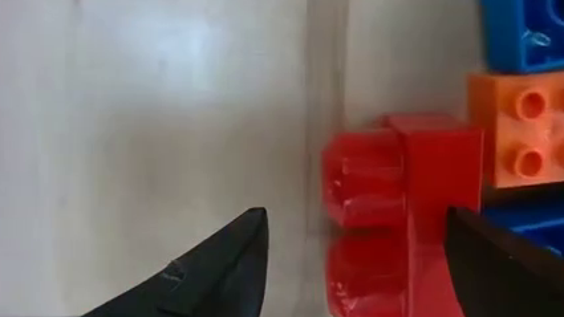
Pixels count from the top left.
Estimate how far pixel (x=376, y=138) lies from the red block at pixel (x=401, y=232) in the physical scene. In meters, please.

about 0.027 m

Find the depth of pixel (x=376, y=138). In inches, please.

about 4.6 in

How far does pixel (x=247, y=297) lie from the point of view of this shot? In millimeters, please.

about 84 mm

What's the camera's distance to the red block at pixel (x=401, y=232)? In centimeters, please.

about 11.6 cm

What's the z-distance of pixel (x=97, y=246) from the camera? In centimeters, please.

about 14.2 cm

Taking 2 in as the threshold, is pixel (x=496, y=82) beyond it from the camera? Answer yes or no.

yes

